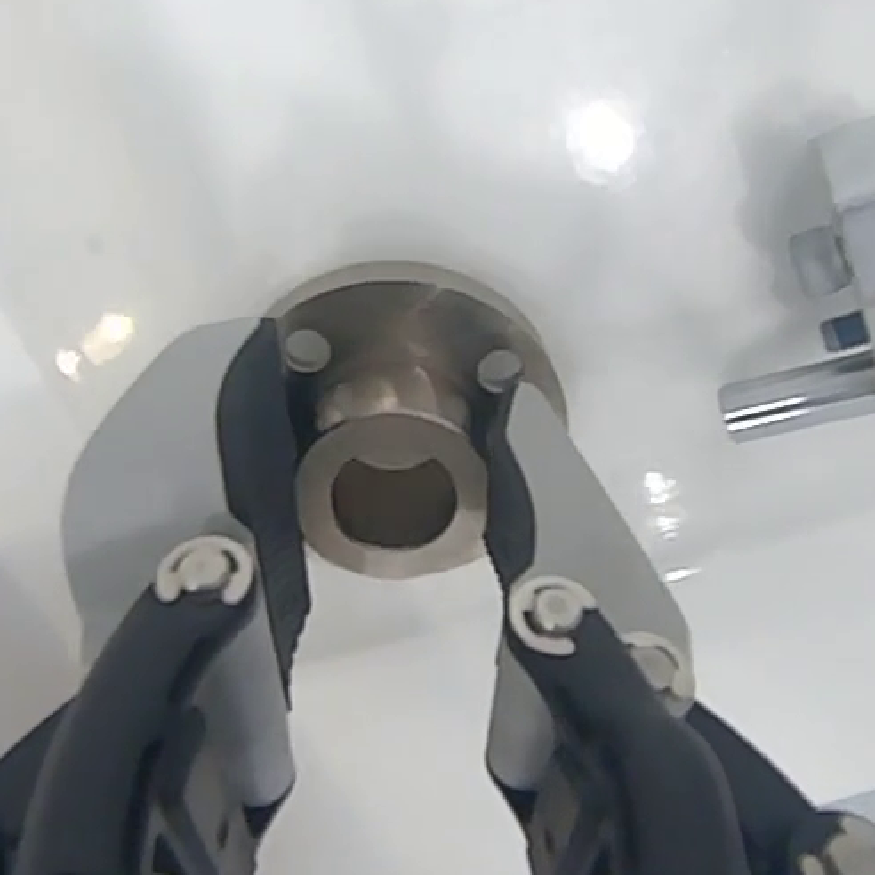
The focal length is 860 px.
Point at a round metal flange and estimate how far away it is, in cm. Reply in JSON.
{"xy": [395, 353], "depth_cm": 12.9}
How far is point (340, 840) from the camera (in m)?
0.210
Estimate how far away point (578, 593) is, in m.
0.094
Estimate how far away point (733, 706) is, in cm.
18.3
